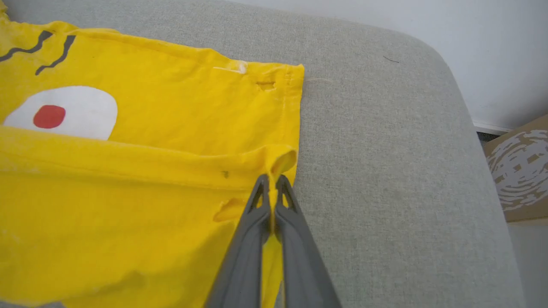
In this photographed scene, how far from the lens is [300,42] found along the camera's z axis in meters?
0.239

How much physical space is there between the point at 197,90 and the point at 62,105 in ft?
0.342

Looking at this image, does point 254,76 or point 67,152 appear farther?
point 254,76

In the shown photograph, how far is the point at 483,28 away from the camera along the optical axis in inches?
14.47

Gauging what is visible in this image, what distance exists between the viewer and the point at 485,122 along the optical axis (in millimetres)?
597

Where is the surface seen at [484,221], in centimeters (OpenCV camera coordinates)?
(19.4, 4.7, 18.8)

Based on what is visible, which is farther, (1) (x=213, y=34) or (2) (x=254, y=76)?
(1) (x=213, y=34)

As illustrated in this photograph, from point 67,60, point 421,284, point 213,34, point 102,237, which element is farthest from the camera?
point 213,34

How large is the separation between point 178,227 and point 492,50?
633 millimetres

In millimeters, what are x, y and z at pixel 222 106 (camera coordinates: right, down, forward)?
(-44, -54, 178)

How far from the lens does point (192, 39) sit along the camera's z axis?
0.704 ft

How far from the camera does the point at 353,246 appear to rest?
0.155 m

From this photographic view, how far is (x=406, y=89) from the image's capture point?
23.3 cm

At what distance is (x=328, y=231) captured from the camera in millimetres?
156

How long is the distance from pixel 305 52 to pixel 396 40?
145 millimetres

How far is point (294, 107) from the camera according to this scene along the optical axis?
18.9 cm

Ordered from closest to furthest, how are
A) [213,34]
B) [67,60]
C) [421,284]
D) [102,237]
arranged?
[102,237] → [421,284] → [67,60] → [213,34]

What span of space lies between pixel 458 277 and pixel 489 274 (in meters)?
0.037

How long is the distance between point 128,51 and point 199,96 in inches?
3.20

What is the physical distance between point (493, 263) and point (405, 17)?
412mm

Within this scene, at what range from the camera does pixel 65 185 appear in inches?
5.30

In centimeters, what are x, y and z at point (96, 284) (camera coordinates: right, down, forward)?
(-10.2, 6.6, 11.7)

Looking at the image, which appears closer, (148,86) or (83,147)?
(83,147)
